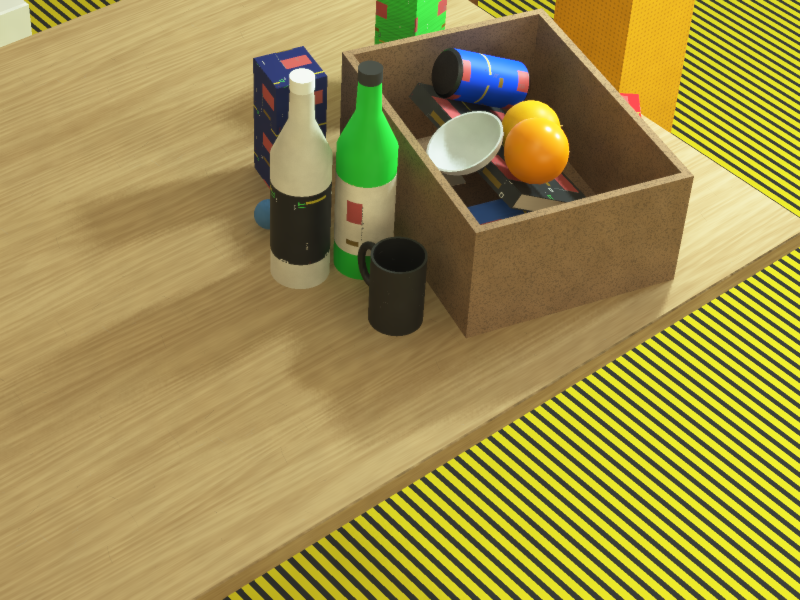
Operator: Camera distance of the bowl @ (466, 143)? In feet, please.
Robot: 7.6 ft.
Operator: Could you check if the can @ (480, 79) is closer to the camera than 4 ft? Return a boolean.
Robot: False
Operator: What distance separates the bottle @ (300, 192) from the camera? In feet, please.
Robot: 7.1 ft.
Operator: Find the distance between point (393, 228) and the camera. In feet, please.
Robot: 7.5 ft.
Operator: I want to know how far the mug @ (395, 284) is from the camera. In feet, please.
Robot: 7.1 ft.
